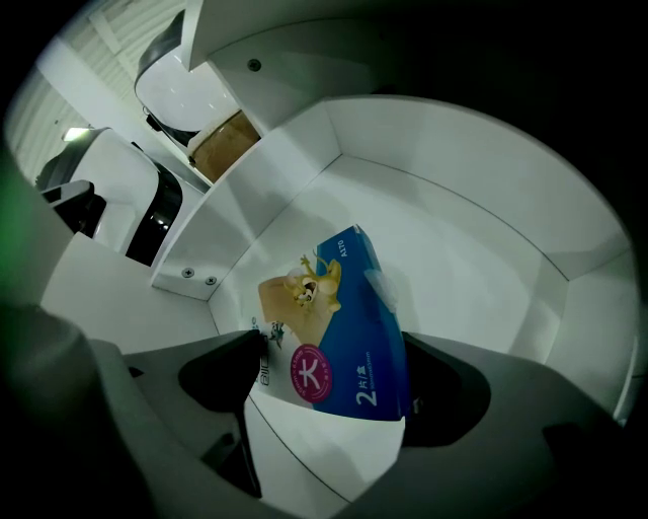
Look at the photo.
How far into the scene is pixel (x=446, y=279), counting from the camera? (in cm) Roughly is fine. 10 cm
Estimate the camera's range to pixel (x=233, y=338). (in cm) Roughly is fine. 6 cm
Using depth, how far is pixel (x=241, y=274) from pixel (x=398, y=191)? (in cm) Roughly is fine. 20 cm
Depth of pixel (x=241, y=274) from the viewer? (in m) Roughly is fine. 0.18 m
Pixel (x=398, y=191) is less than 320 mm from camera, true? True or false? true
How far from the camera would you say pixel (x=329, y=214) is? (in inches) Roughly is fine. 6 in
